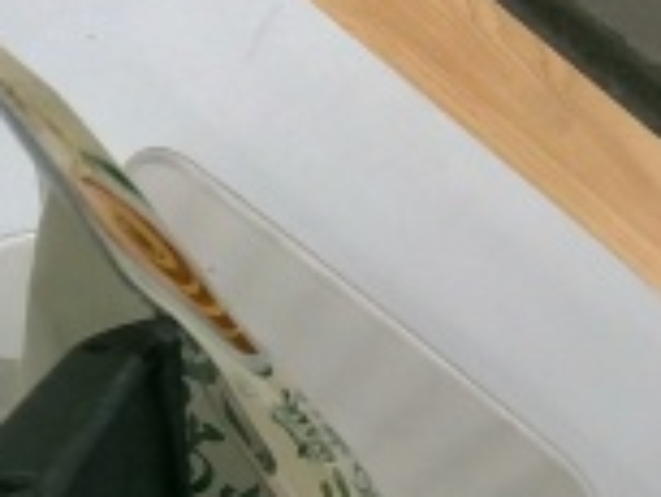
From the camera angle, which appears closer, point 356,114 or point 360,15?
point 356,114

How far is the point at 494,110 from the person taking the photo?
37.3 centimetres

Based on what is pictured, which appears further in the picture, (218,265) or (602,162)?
(602,162)

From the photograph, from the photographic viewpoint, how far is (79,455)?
0.239ft

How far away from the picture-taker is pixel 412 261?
0.301m

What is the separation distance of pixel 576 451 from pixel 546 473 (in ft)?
0.371

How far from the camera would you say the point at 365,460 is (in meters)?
0.201

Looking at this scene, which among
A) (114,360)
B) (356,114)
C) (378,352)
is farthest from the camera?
(356,114)

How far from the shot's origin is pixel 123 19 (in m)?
0.310

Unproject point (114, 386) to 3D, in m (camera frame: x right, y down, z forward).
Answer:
(-0.019, 0.012, 0.083)

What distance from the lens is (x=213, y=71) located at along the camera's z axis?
31.2cm

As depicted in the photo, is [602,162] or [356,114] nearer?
[356,114]

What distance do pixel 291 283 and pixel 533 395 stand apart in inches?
5.24

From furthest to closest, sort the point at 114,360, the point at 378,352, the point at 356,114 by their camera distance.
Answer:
the point at 356,114 → the point at 378,352 → the point at 114,360

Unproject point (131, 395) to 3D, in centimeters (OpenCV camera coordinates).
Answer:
(-1.7, 1.3, 8.4)

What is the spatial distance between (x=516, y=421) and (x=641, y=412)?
141 mm

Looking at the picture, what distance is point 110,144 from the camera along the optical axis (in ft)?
0.937

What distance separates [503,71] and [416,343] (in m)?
0.230

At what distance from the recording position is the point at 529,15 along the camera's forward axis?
132.6 cm

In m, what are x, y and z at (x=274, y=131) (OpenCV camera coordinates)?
(-0.017, -0.037, 0.307)

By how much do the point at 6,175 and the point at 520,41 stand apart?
22.3 cm

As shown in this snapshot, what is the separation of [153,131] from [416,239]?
8.9cm

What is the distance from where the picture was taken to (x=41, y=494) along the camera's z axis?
68 mm
